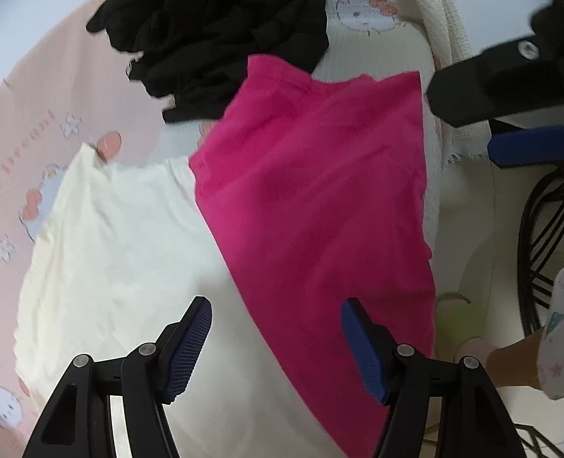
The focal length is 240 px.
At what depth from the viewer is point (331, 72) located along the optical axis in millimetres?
248

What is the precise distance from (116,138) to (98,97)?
0.133 metres

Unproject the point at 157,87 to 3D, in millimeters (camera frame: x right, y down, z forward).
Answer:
(-171, -197, 264)

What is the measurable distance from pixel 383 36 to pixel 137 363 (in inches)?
17.83

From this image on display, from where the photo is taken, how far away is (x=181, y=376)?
7.2 cm

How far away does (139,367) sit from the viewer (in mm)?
60

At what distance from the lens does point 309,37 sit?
9.14 inches

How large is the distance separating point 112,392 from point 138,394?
0.022 m

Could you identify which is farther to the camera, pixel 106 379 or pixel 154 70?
pixel 154 70

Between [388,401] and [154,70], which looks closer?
[388,401]

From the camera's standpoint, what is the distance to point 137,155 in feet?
1.161

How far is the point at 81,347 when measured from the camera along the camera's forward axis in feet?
0.650

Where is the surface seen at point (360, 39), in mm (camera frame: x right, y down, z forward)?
(116, -277, 265)

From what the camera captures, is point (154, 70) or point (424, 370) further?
point (154, 70)

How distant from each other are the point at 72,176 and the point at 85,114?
0.147 metres

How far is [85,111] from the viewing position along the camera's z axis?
36.4 cm

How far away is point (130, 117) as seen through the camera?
41.8cm

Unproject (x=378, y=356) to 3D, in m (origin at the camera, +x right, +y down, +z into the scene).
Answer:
(0.033, 0.042, 0.069)

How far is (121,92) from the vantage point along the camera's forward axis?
1.335 ft

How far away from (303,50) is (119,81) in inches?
18.10

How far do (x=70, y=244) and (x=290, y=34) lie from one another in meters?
0.468
